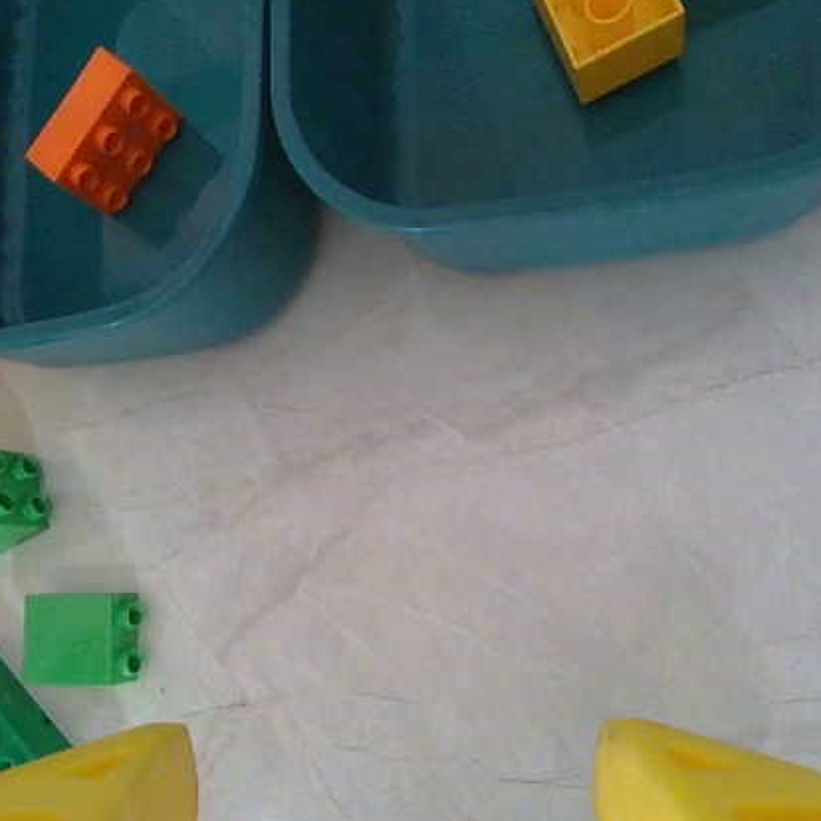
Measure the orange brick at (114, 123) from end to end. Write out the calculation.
Physical size ≈ 4.8 cm
Edges: (68, 191), (144, 80)
Size in the image = sqrt((144 - 68)^2 + (191 - 80)^2) = 135 px
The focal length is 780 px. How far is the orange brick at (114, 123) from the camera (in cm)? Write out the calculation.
Distance = focal length * physical size / size in the image = 780 * 4.8 / 135 = 27.7 cm
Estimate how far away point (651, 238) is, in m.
0.207
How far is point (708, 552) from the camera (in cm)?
21.7
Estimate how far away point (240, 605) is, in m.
0.266
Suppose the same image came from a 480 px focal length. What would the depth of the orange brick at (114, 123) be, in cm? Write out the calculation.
Distance = focal length * physical size / size in the image = 480 * 4.8 / 135 = 17.1 cm
